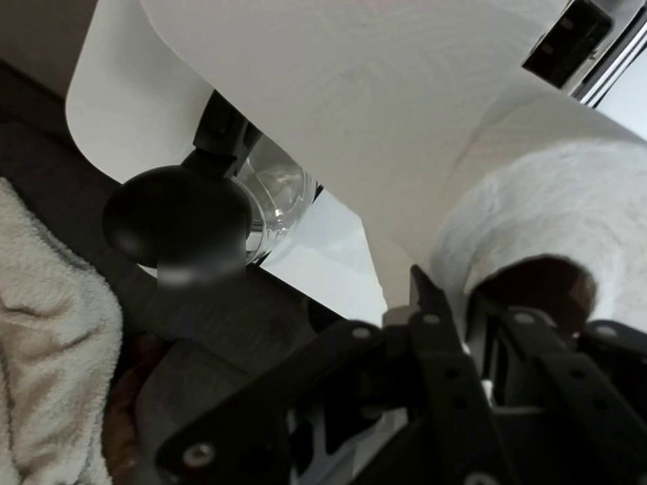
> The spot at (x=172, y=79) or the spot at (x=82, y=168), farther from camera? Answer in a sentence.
I'd go with the spot at (x=82, y=168).
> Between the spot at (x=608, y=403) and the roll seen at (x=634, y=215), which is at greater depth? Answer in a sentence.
I'd go with the roll seen at (x=634, y=215).
